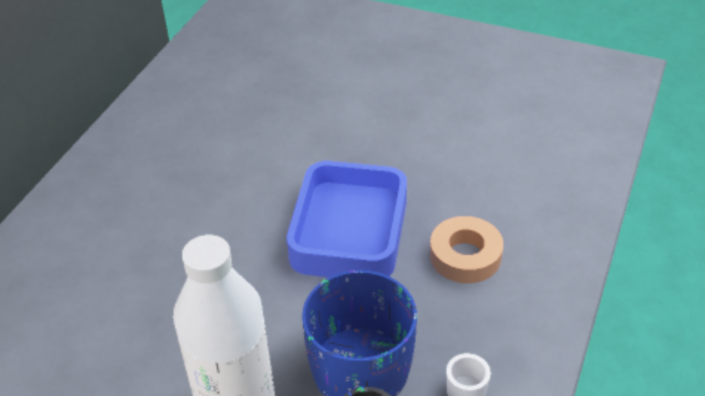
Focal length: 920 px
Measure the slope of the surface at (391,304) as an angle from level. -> roughly 88°
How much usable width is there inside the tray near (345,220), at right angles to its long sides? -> roughly 8.4 cm
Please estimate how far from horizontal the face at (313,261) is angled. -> roughly 89°
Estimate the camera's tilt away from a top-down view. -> roughly 46°
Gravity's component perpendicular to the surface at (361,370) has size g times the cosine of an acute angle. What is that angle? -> roughly 89°
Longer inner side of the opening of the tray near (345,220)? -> roughly 10.8 cm
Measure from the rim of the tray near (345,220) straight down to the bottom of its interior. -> roughly 2.3 cm
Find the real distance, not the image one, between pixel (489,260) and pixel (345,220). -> roughly 14.3 cm
